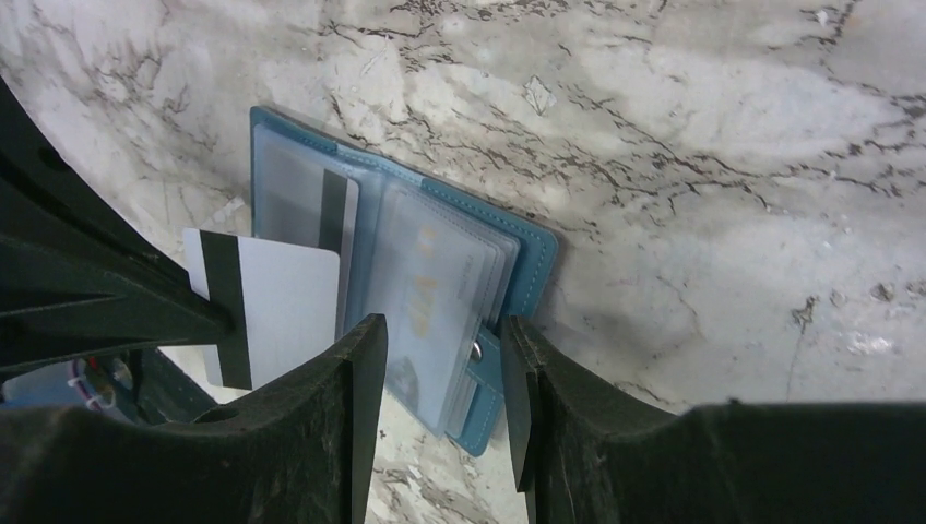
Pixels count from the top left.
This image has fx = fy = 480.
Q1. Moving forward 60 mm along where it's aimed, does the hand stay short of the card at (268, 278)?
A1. No.

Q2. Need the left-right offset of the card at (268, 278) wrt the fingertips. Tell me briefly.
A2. For the card at (268, 278): 66 mm to the left.

